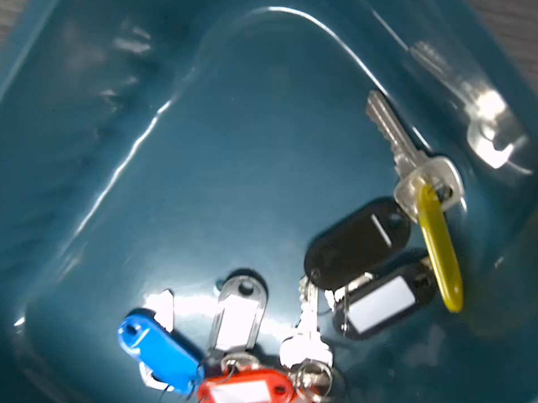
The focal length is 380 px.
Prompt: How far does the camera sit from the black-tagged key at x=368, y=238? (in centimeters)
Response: 16.1 cm

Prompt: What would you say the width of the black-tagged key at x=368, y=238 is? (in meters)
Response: 0.024 m

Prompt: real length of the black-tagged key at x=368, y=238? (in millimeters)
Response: 49 mm

